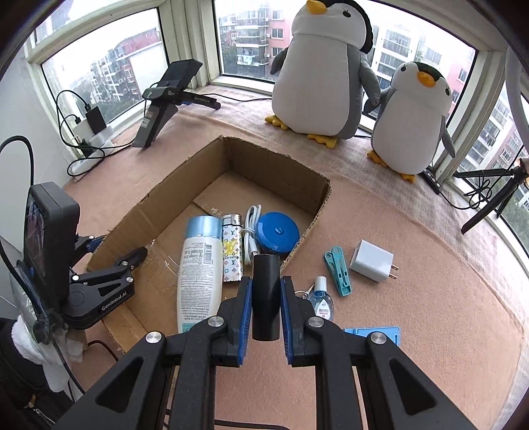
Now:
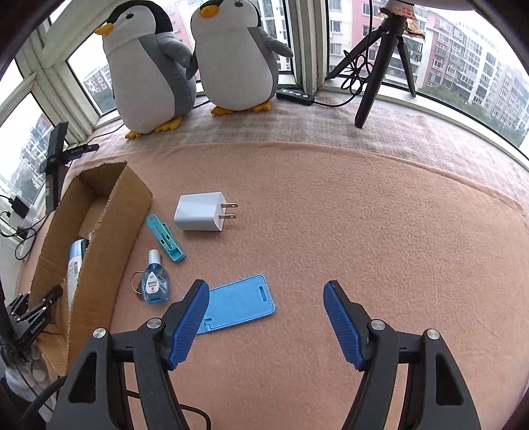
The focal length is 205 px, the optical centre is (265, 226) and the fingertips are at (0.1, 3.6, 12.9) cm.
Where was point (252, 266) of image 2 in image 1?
[392, 318]
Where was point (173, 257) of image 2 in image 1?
[343, 292]
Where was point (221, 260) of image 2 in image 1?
[375, 307]
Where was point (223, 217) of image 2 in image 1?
[390, 276]
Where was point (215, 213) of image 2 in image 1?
[389, 272]
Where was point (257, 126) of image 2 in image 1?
[405, 196]
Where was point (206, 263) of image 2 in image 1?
[364, 305]
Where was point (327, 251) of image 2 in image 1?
[430, 322]
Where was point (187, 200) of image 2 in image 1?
[367, 247]
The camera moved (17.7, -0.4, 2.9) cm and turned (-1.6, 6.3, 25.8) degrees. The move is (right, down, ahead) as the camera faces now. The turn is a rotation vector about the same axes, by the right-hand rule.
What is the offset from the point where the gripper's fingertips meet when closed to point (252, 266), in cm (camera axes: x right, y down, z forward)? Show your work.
In image 1: (392, 318)
Lens distortion: too large to triangulate
Depth ≈ 18.4 cm
Right of the camera = (x - centre x) × depth / focal length = (252 - 265) × 18.4 / 205 = -1.2 cm
Down from the camera = (y - centre y) × depth / focal length = (266 - 226) × 18.4 / 205 = 3.6 cm
From the fingertips = (right, down, depth) - fingertips = (-1.2, 3.6, 18.4) - (0.1, 3.6, 12.9) = (-1.3, 0.0, 5.5) cm
Would the fingertips close on that exact spot? no
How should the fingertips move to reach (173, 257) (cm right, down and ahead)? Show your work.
In image 1: (343, 292)
Lens distortion: too large to triangulate
Depth ≈ 18.9 cm
Right of the camera ≈ -9.2 cm
Down from the camera ≈ 3.1 cm
From the fingertips = (right, down, depth) - fingertips = (-9.2, 3.1, 18.9) - (0.1, 3.6, 12.9) = (-9.3, -0.5, 6.0) cm
Would the fingertips close on that exact spot? no
